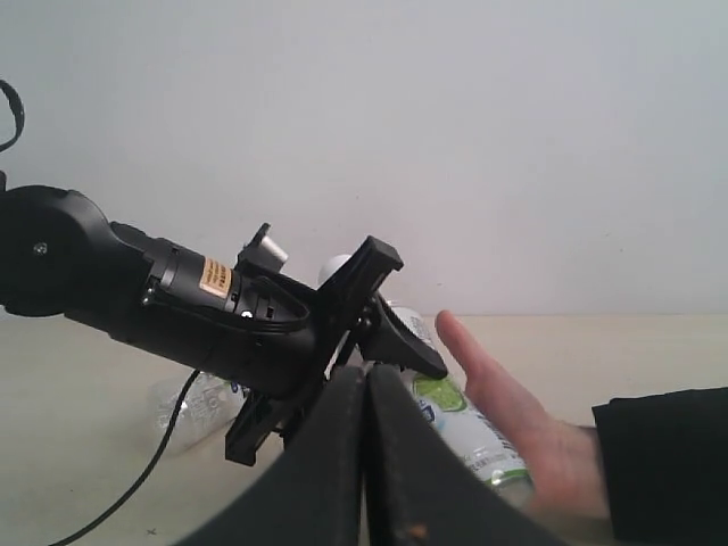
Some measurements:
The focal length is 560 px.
- What is the range offset of the spot at (x=712, y=228) behind the spot at (x=413, y=497), in millimetres?
- 537 mm
- What is the range offset of the spot at (x=472, y=245) behind the spot at (x=339, y=313), in millimetres?
- 362 mm
- What is the range offset of the spot at (x=297, y=243) behind the spot at (x=692, y=150), in millimetres?
- 164 mm
- What's the camera's distance to the spot at (x=515, y=374), in millimetres?
- 576 mm
